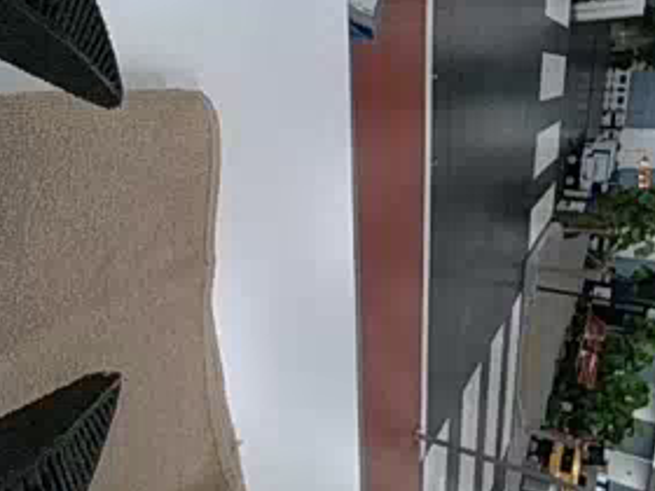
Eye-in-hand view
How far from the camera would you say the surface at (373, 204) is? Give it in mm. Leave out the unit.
2548
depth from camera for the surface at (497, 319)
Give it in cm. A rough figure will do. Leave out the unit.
521
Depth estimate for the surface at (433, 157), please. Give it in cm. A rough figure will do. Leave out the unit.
314
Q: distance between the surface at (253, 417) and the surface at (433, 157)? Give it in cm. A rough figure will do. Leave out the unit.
287
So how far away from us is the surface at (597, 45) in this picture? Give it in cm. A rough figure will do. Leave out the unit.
987
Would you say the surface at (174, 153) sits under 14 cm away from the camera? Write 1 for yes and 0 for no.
0
